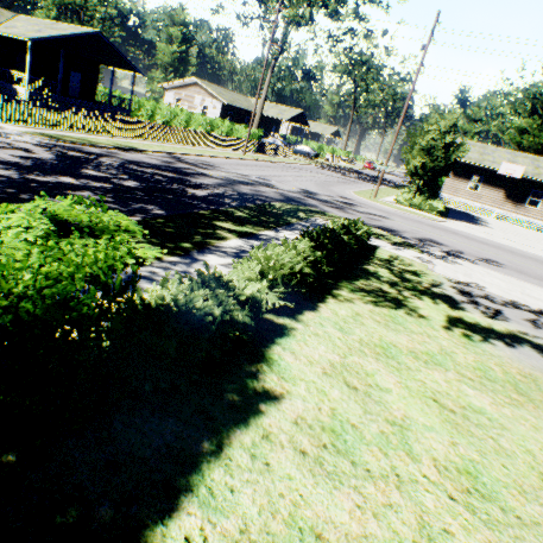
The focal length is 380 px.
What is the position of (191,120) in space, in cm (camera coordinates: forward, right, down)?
(3998, -871, -1654)

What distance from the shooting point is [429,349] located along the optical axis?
6.98 meters

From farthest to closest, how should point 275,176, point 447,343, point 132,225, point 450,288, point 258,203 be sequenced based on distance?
1. point 275,176
2. point 258,203
3. point 450,288
4. point 447,343
5. point 132,225

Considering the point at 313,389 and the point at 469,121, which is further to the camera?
the point at 469,121

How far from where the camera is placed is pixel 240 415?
4.23 meters

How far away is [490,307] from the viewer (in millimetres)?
10324

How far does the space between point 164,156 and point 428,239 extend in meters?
14.3

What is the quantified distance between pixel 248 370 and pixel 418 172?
24.2 m

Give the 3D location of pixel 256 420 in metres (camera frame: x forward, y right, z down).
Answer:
(4.23, -0.17, 1.58)

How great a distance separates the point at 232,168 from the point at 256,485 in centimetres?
2142

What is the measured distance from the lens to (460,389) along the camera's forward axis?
19.7 ft

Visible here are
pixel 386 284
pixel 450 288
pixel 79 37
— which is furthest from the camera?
pixel 79 37

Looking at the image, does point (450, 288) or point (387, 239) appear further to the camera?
point (387, 239)

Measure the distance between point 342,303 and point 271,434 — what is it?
416 cm

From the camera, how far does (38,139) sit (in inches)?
606

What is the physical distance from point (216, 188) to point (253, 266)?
10.1 m

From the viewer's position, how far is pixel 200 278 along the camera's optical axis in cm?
539

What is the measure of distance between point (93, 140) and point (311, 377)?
1814 cm

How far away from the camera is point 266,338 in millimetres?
5836

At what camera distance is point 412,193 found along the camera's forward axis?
91.7ft

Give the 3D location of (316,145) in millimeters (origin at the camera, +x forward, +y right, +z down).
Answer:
(70549, 8469, -23997)

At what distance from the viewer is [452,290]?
35.5 ft
